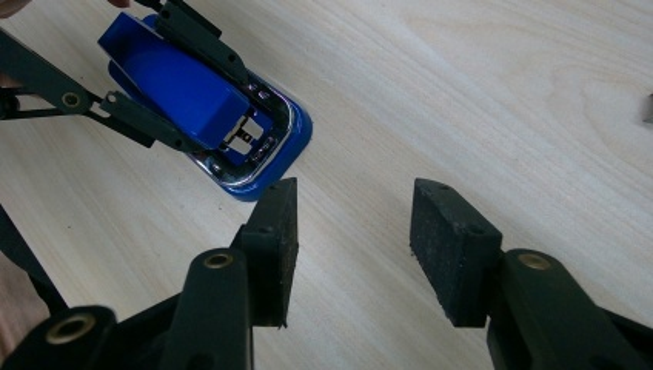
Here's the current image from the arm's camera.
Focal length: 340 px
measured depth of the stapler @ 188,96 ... 13 cm
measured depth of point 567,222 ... 14 cm
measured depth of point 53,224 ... 20 cm
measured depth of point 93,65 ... 22 cm
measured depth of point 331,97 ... 18 cm
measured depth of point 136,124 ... 13 cm
